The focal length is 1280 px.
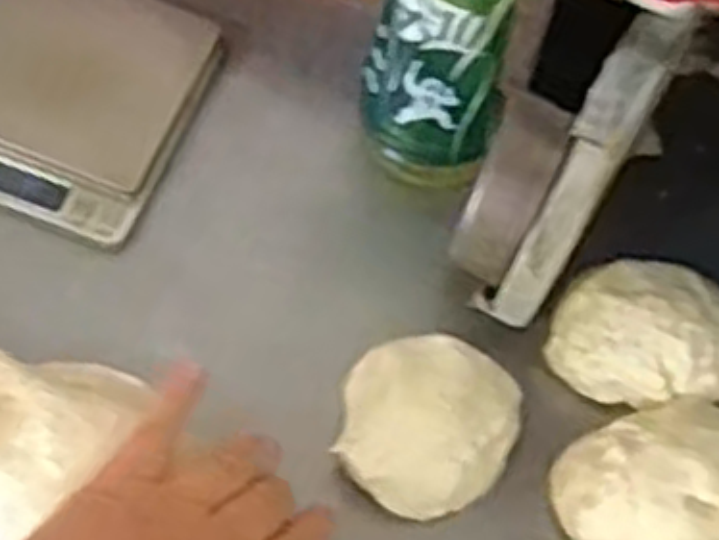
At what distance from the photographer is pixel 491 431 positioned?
1.697ft

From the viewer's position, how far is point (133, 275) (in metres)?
0.578

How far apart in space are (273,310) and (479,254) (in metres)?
0.110

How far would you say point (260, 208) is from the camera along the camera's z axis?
0.598 meters

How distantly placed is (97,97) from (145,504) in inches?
9.27

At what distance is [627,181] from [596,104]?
19.9cm

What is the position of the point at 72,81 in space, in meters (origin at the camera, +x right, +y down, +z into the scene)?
(-0.136, -0.088, 0.604)

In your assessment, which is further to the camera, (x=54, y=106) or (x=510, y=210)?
(x=54, y=106)

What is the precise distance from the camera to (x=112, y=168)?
0.581m

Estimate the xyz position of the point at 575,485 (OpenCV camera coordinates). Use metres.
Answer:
(0.088, 0.088, 0.520)

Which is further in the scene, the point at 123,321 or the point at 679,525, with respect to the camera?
the point at 123,321

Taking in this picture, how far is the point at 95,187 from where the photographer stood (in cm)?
57.8

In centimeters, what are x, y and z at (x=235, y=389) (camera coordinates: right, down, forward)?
(-5.6, 5.4, 57.6)

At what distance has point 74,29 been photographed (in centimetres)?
61.9

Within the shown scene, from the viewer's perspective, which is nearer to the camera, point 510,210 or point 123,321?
point 510,210

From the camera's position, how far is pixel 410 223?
60.4 cm

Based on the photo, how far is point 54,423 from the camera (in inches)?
18.52

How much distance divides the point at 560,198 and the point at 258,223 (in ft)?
0.518

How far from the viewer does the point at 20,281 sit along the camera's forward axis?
0.582 metres

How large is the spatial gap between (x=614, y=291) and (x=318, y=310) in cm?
13.4

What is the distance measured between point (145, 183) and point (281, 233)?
68mm
